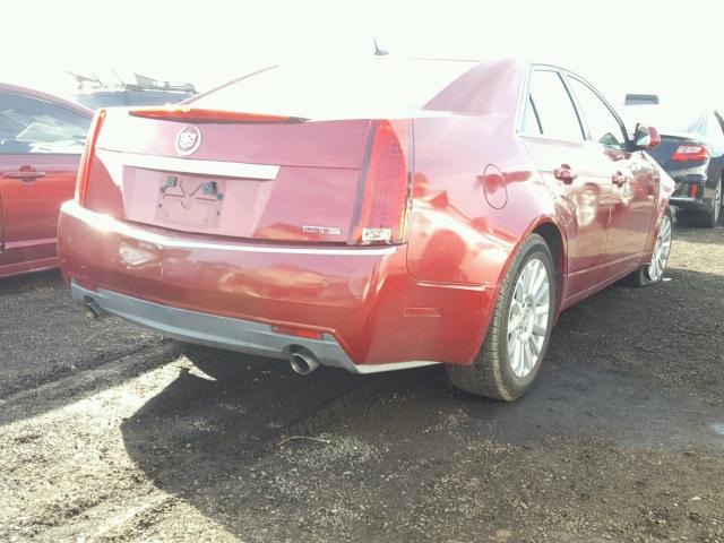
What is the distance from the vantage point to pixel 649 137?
16.4 feet

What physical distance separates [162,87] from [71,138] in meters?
5.17

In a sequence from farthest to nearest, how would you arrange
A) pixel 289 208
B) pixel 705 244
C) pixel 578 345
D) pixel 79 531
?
1. pixel 705 244
2. pixel 578 345
3. pixel 289 208
4. pixel 79 531

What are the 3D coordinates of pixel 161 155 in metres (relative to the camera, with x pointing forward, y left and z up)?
(3.08, 0.78, 0.45)

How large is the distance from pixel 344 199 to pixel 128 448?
4.04 ft

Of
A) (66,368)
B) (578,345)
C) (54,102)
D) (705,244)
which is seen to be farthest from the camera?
(705,244)

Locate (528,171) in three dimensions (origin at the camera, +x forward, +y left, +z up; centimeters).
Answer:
(340, -71, 43)

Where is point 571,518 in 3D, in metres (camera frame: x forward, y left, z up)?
(2.53, -0.67, -0.79)

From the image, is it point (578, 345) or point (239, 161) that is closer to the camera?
point (239, 161)

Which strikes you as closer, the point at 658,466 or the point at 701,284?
the point at 658,466

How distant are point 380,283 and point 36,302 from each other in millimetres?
3249

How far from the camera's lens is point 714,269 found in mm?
7012

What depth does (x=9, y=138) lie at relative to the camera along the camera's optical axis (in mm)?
5387

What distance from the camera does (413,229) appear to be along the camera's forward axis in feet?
9.15

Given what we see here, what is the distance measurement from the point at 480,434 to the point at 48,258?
12.2 feet

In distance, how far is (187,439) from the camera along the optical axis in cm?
303

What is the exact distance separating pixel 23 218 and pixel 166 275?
9.48 ft

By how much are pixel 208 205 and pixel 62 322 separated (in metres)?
2.15

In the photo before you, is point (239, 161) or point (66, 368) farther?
point (66, 368)

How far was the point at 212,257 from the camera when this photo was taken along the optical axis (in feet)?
9.36

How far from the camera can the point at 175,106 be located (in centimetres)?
316

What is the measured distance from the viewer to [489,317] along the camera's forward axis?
3.12m

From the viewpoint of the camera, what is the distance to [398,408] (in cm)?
344
